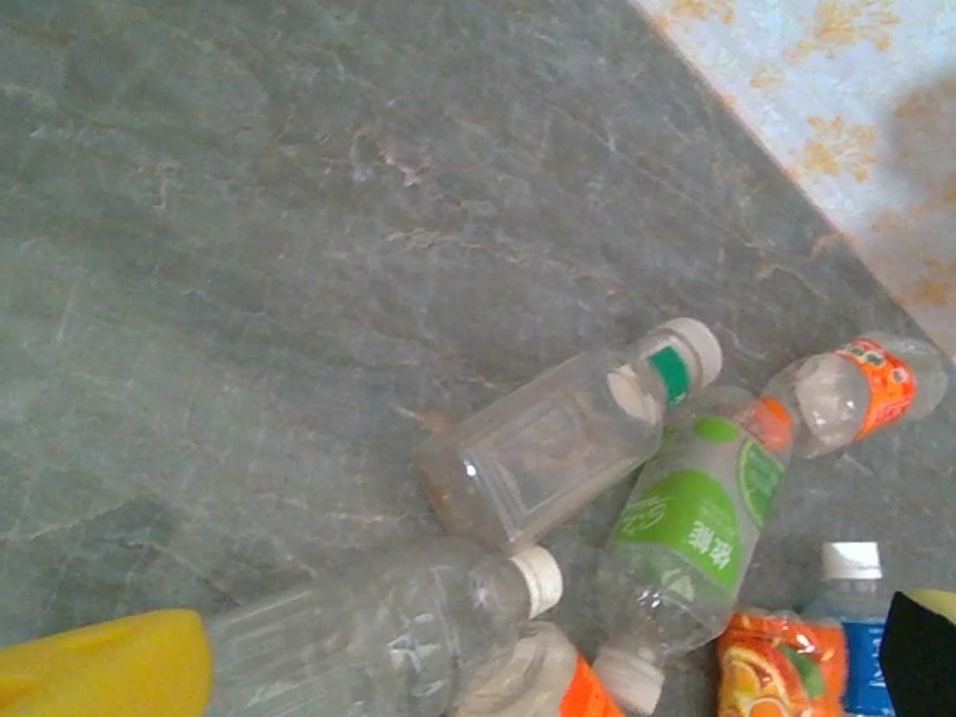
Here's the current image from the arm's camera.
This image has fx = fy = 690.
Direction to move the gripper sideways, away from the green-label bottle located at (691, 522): left.
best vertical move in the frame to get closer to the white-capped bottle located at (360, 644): down
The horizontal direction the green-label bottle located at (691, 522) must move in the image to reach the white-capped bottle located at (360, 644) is left.
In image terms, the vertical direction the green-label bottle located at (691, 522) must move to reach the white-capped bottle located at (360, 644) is down.
